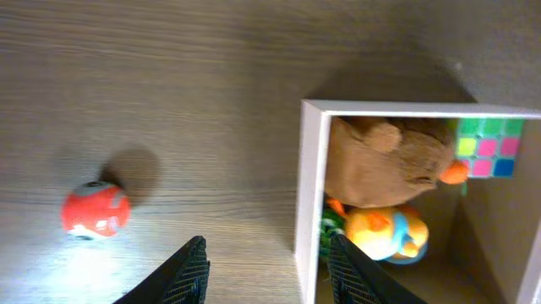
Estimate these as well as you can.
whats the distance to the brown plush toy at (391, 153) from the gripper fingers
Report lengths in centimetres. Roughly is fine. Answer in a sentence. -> The gap is 16 cm.
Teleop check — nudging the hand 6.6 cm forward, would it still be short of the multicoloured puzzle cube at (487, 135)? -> yep
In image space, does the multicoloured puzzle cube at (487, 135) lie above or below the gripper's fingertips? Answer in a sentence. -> In the image, the multicoloured puzzle cube at (487, 135) is above the gripper's fingertips.
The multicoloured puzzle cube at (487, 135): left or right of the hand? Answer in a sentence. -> For the multicoloured puzzle cube at (487, 135), it's right.
